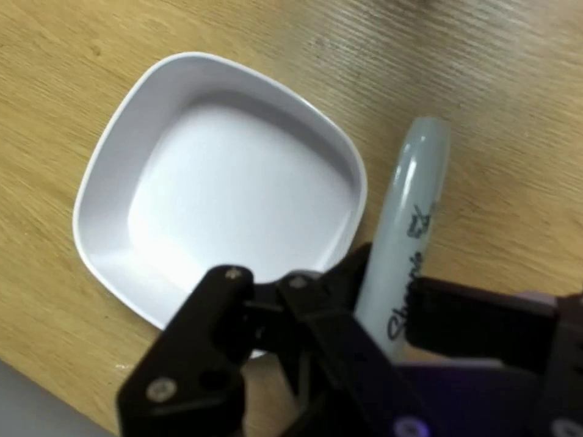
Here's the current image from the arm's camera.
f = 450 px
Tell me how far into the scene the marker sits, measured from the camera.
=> roughly 5.5 inches
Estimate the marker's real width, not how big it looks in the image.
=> roughly 0.6 inches
